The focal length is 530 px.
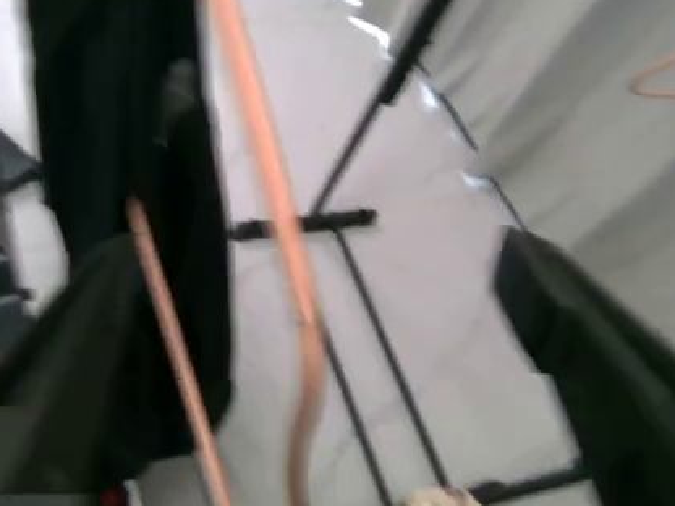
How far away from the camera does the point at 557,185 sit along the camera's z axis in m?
1.547

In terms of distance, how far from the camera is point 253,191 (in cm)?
135.8

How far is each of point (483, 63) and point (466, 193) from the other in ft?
1.360

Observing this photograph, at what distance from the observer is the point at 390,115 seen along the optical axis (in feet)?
5.660

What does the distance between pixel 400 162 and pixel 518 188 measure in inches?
14.41

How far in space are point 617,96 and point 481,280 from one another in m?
0.555

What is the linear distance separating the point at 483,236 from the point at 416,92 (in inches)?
22.95

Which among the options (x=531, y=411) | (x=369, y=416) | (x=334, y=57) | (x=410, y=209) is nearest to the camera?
(x=369, y=416)

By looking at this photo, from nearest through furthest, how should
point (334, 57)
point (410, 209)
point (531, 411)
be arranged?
point (531, 411)
point (410, 209)
point (334, 57)

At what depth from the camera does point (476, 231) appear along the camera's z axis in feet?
5.213

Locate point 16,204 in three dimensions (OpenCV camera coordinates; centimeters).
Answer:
(-71.0, -10.8, 108.7)

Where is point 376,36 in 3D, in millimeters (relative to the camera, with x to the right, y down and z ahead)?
(136, -788, 1935)

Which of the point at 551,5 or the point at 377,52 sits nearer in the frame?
the point at 551,5

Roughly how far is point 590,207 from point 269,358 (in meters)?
0.943

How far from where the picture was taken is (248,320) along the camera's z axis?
46.19 inches

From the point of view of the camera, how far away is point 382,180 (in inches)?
61.79

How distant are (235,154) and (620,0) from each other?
0.987m

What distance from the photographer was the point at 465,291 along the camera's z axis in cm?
145.4

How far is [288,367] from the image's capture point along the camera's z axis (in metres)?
1.150

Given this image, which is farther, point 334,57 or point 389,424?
point 334,57

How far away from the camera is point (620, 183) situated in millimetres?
1384

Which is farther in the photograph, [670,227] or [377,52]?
[377,52]

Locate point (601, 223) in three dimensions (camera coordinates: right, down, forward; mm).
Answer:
(645, -71, 1366)
